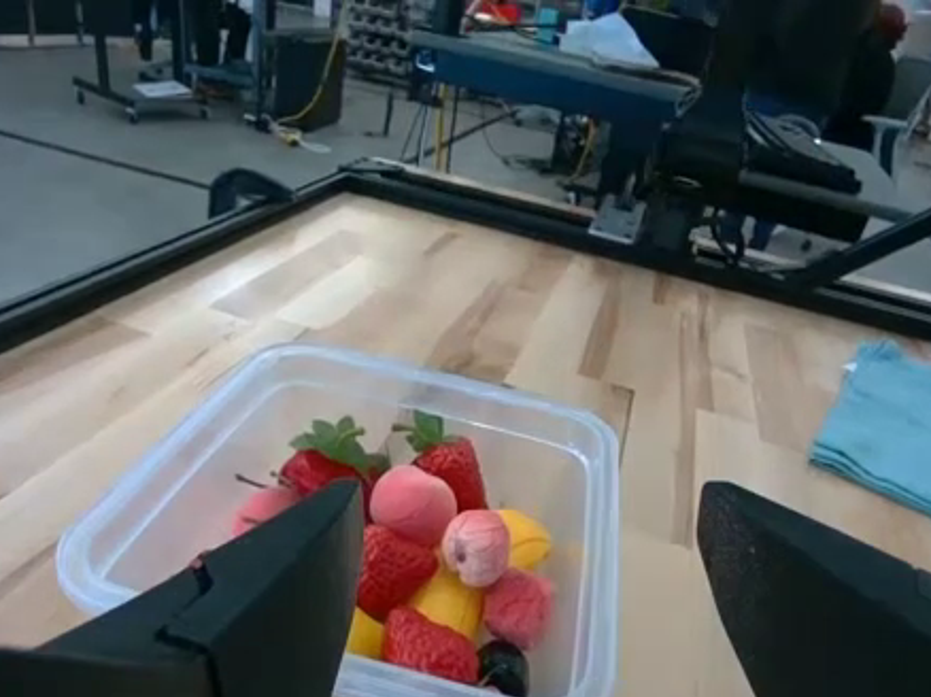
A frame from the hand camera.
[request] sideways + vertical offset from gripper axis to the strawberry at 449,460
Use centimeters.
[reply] To line the gripper up with the strawberry at 449,460 in its own frame, it should move 2.1 centimeters to the left and 8.5 centimeters down.
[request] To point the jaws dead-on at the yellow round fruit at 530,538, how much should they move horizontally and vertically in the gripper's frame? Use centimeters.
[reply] Shift 1.6 centimeters to the right and 11.8 centimeters down.
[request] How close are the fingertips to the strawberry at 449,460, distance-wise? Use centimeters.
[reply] I'd put it at 21.3 centimeters.
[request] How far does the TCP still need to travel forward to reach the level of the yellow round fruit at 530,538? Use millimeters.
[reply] Estimated 179 millimeters.
